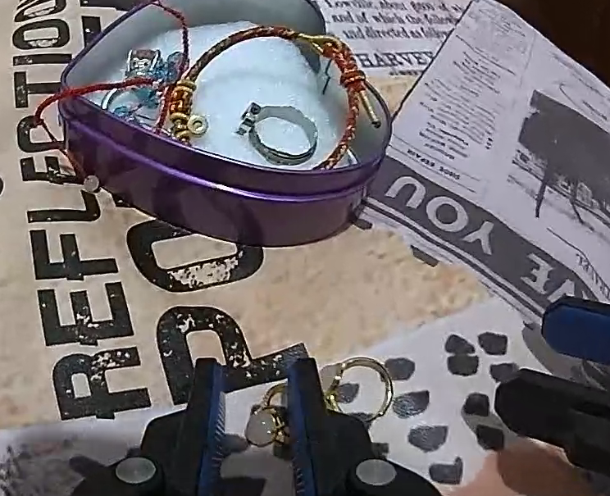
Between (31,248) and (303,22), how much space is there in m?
0.12

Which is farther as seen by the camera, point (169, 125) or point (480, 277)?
point (480, 277)

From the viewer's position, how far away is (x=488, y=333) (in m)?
0.15

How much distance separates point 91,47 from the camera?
0.14m

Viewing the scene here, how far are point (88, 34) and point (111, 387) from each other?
0.14 metres

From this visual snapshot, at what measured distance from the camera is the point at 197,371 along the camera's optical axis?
0.11 m

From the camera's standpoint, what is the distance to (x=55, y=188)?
0.455 ft

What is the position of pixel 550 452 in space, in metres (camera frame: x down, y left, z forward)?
(0.063, -0.077, 0.134)

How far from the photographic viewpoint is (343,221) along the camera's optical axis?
0.16m

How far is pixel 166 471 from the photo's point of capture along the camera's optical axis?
80 mm

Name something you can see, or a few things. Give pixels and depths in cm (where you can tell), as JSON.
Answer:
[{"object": "silver ring", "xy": [282, 130]}, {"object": "red-and-gold cord bracelet", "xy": [257, 48]}, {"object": "purple heart-shaped tin", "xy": [257, 196], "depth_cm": 13.7}]

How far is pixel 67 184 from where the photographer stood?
0.470 ft

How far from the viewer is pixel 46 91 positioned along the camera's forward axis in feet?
0.51

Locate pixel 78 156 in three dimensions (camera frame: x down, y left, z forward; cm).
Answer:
(-2.9, 7.0, 14.4)

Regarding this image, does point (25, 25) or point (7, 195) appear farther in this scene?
point (25, 25)

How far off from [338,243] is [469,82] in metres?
0.13

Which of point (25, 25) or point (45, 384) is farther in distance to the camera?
point (25, 25)

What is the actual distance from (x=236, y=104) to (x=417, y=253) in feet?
0.25
